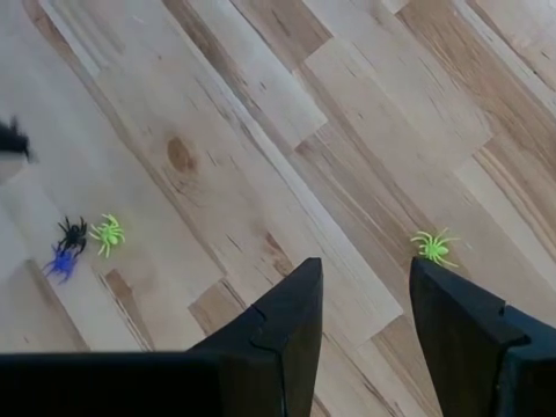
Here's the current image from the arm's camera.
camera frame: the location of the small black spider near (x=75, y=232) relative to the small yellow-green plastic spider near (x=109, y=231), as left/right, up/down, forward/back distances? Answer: Left: 1.3 inches, then down: 0.1 inches, then forward: 0.2 inches.
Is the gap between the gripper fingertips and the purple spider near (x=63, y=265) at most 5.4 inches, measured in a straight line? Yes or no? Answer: No.
